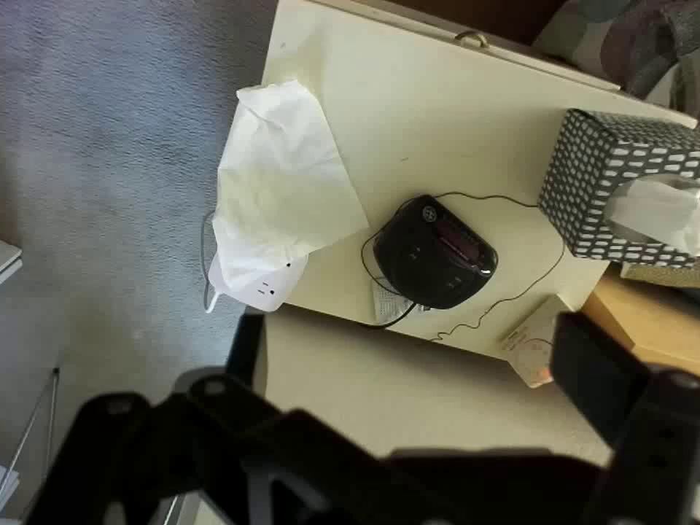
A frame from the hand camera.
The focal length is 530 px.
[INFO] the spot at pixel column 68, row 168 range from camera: 1343 mm.
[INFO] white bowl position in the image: Not in this picture.
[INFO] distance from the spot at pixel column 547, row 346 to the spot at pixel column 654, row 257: 191 mm.
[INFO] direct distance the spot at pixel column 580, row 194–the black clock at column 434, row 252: 151 mm.
